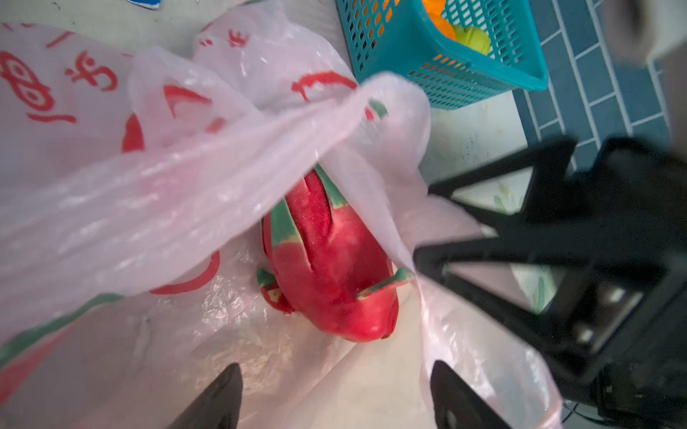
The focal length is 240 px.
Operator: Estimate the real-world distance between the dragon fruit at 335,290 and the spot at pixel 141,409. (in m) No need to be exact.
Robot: Roughly 0.13 metres.
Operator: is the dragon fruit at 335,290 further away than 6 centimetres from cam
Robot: Yep.
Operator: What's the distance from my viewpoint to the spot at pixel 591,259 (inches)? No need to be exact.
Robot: Roughly 3 inches.
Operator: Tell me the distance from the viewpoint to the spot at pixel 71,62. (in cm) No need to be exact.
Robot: Roughly 15 centimetres.
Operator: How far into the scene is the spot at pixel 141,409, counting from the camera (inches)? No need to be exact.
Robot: Roughly 5 inches.
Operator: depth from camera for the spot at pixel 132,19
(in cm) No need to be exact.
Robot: Roughly 17 centimetres.
